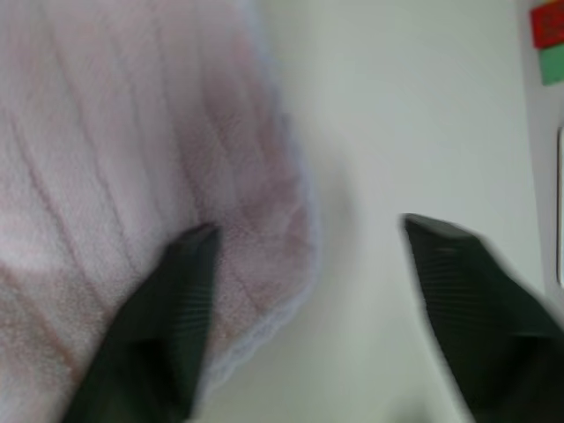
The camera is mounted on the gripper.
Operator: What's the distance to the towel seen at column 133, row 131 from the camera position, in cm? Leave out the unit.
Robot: 9.0
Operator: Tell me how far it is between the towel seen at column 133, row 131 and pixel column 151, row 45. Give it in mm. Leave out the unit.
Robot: 25
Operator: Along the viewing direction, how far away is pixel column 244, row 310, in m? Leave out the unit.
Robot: 0.107
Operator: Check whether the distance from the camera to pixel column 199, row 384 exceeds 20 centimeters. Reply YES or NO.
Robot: NO
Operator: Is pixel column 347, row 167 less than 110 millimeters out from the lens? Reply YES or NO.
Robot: NO
